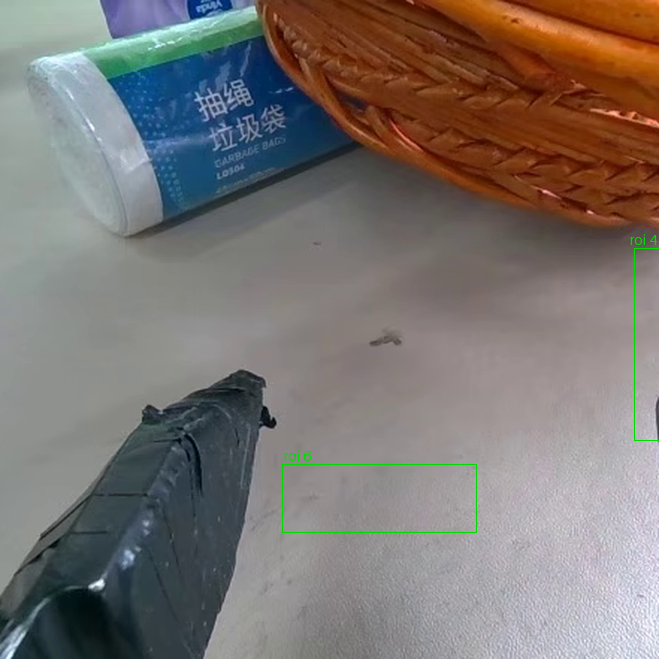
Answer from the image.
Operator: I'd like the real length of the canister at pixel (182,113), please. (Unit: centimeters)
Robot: 7.9 centimeters
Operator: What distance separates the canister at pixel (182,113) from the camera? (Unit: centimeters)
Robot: 17.6 centimeters
